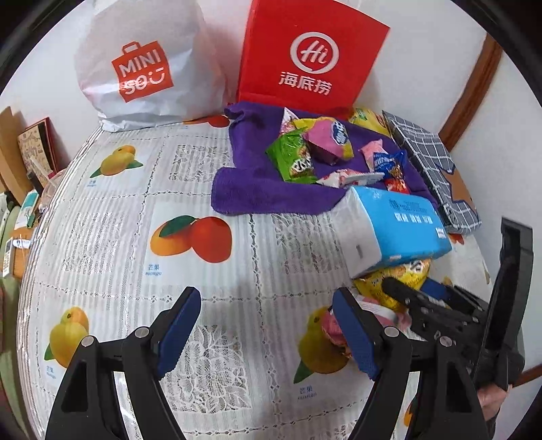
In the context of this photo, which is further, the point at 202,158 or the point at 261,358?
the point at 202,158

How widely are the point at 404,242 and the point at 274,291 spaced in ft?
0.453

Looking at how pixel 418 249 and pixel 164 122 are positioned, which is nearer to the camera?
pixel 418 249

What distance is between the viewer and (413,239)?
7.10 inches

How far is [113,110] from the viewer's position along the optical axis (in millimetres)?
227

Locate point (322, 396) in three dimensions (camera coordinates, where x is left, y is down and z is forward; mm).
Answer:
(-48, 139, 135)

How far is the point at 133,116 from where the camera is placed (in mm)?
251

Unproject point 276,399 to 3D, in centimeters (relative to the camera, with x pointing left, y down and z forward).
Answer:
(-0.8, 13.2, 12.9)

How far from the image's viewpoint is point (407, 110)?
1.415 ft

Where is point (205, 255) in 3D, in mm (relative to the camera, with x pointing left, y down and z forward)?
(58, 19, 189)

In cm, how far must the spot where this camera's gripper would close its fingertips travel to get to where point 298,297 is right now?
6.7

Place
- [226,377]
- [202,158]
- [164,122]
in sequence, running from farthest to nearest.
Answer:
[164,122]
[202,158]
[226,377]

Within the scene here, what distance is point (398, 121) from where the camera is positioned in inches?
16.05

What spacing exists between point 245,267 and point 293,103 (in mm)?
317

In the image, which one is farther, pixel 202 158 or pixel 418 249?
pixel 202 158

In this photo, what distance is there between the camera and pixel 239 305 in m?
0.172

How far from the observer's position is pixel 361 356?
0.070m

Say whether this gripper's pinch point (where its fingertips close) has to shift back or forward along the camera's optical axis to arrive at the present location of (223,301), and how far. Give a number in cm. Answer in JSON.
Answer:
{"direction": "forward", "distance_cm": 3.9}

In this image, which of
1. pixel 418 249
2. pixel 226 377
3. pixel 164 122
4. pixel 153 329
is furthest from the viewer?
pixel 164 122

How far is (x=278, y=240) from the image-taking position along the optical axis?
21.5 centimetres

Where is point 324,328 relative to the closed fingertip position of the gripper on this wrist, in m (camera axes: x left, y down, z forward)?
(-0.048, 0.043, 0.025)

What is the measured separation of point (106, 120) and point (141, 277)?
0.305 meters

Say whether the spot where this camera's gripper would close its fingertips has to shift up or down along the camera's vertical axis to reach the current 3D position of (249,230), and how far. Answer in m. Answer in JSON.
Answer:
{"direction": "up", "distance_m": 0.040}

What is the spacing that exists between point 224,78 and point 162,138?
15.8cm

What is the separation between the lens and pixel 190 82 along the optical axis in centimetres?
23.5

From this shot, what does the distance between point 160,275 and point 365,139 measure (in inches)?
17.03

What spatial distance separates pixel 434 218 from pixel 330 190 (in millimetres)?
156
